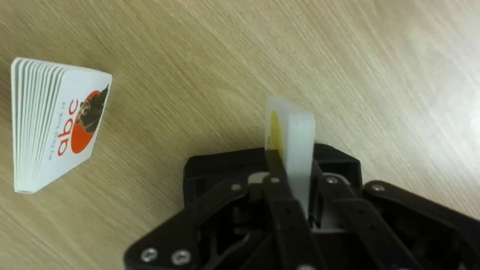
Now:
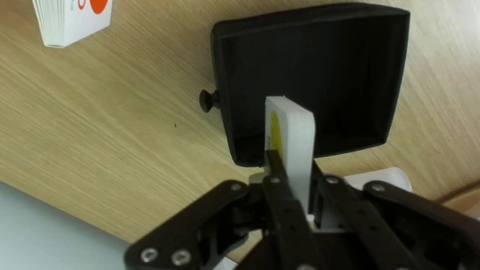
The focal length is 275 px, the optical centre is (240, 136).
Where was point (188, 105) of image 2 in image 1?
hidden
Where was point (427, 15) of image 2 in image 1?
[380, 154]
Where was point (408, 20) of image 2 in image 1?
[359, 165]
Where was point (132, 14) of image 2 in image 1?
[113, 148]
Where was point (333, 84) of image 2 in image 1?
hidden
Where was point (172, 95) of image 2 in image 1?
[142, 221]
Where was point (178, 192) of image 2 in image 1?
out of view
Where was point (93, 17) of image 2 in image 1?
[72, 157]
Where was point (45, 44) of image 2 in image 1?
[16, 190]
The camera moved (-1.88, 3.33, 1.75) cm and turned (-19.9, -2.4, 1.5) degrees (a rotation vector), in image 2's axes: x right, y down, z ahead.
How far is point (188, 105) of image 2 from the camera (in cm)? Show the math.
Same point in image 1: hidden, so can't triangulate
Depth by eye ~ 31.7 cm
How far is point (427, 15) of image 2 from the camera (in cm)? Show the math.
Same point in image 1: (380, 154)
Lens distortion: small
With the camera's turn undone = (380, 154) rotated by (19.9, 2.4, -1.5) degrees = (400, 51)
Disparity in y = 51 - 15 = 36 px
Pixels from centre = 51 - 136 = -85 px
Depth = (focal length * move down - pixels from centre * move ahead) / disparity = (275 * 3.33 - (-85) * 1.75) / 36 = (915.75 - (-148.75)) / 36 = 1064.5 / 36 = 29.6 cm
